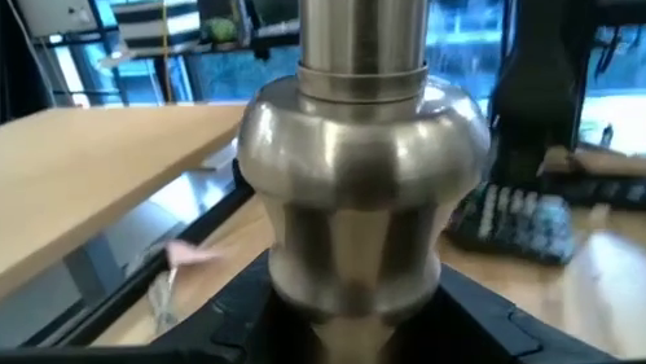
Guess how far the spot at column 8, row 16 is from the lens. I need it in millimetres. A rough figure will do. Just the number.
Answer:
2923
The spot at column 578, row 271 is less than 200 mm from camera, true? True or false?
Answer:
false
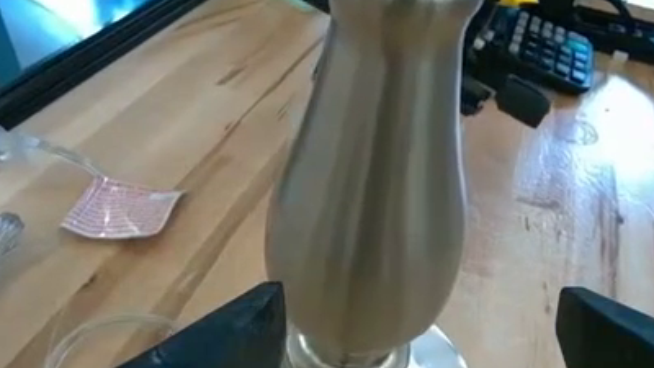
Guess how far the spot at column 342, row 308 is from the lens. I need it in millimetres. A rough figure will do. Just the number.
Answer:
137
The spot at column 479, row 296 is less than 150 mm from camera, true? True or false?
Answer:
false
